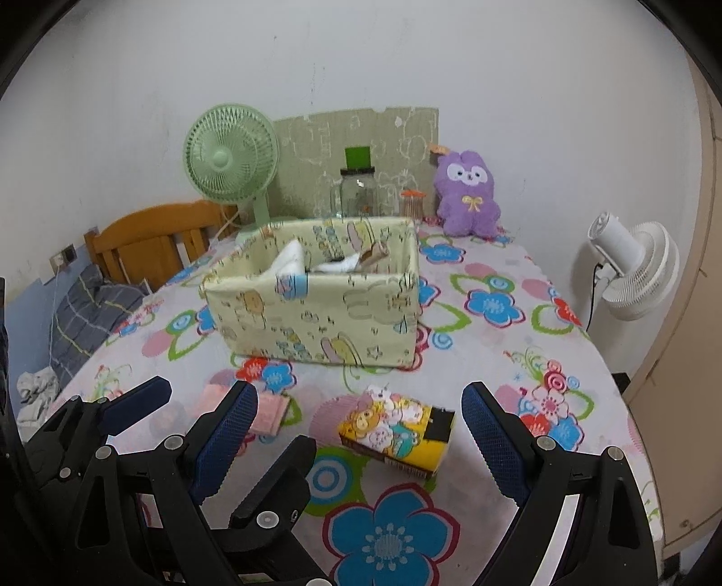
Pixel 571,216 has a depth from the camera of 0.58 m.
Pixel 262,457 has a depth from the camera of 0.19 m.
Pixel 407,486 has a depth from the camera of 0.16 m.
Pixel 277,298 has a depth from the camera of 0.22 m.
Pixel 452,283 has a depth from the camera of 0.38 m.
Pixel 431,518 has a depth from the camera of 0.14 m.
